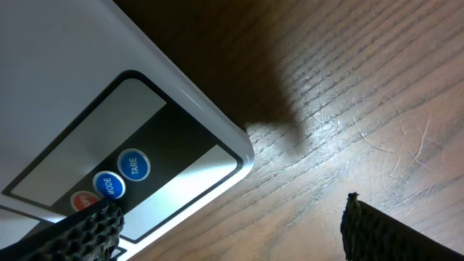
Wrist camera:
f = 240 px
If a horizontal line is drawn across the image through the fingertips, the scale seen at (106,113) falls above it.
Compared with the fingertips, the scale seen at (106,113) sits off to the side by 0.038 meters left.
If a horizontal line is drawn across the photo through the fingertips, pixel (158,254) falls below it.
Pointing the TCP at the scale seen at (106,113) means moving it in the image up.
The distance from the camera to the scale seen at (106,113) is 0.071 meters.
